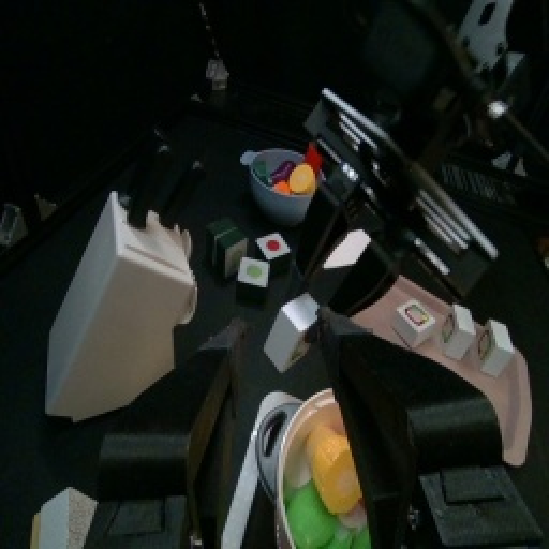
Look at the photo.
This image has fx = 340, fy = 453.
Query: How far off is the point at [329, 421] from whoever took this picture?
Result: The depth is 21.2 centimeters.
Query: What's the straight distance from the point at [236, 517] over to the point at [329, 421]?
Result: I'd say 7.3 centimeters.
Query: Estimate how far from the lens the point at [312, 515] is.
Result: Depth: 18.4 centimeters.
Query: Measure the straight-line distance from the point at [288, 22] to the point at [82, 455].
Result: About 53.7 centimeters, straight-line.
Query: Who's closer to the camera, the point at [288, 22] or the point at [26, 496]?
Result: The point at [26, 496] is nearer.
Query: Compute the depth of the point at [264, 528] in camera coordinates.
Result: Its depth is about 20.6 centimeters.
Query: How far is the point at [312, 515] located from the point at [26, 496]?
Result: About 16.8 centimeters, straight-line.
